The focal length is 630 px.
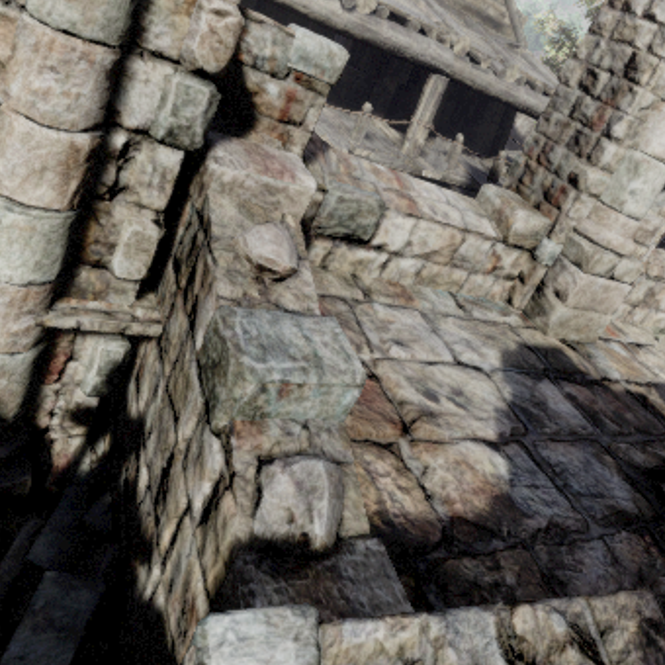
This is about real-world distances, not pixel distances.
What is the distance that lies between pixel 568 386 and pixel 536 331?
1126 mm

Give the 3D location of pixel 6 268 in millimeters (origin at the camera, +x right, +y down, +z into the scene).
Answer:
(-1858, -406, 4013)

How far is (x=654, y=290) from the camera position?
8.89 meters

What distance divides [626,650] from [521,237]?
554 cm

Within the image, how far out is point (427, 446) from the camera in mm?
4636

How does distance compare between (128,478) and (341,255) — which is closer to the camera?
(128,478)

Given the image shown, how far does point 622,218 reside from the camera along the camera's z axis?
6798 millimetres

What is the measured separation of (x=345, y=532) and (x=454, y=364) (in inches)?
112

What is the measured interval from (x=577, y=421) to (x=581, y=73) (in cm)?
419

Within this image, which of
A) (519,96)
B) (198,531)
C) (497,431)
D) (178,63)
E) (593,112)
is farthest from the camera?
(519,96)

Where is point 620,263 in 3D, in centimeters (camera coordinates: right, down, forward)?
(346, -83, 700)

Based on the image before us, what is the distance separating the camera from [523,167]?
7.65 m

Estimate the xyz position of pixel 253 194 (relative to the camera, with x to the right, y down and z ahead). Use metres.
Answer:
(-0.53, -0.98, 4.44)

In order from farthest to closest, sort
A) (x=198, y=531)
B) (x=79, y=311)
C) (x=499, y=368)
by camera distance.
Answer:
(x=499, y=368) → (x=79, y=311) → (x=198, y=531)

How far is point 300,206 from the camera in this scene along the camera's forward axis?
15.2 ft

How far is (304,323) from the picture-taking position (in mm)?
3830

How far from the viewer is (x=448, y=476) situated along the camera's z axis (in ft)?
14.6

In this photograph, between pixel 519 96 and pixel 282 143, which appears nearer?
pixel 282 143

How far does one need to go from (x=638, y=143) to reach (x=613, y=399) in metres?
2.92

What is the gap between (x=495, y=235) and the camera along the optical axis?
706 centimetres

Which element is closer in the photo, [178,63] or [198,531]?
[198,531]

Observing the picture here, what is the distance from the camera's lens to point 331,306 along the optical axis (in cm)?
586

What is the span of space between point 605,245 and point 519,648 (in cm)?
578
